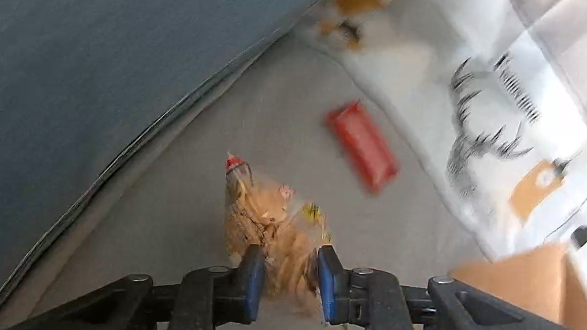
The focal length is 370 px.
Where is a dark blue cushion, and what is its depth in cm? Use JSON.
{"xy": [107, 8], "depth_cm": 7.8}
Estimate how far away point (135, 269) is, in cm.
19.0
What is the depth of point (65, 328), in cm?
6.2
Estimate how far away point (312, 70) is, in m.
0.340
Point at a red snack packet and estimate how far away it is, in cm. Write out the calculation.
Location: (361, 145)
Opposite edges: (340, 106), (386, 183)
Apparent span = sqrt((386 - 340)^2 + (183 - 106)^2) = 90 px
Real span ≈ 8.2 cm
Depth = focal length * real span / apparent span = 370 * 8.2 / 90 = 33.7 cm
